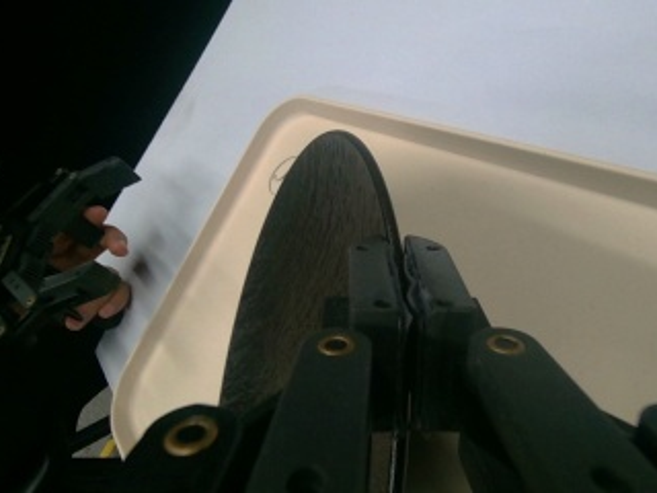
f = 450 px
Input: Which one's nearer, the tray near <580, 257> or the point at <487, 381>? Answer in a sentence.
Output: The nearer one is the point at <487, 381>.
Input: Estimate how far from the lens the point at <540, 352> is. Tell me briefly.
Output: Close to 0.066 metres.
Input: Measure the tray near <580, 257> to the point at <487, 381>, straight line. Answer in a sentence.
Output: They're about 0.127 metres apart.
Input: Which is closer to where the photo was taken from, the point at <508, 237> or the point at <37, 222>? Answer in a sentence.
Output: It's the point at <508, 237>.
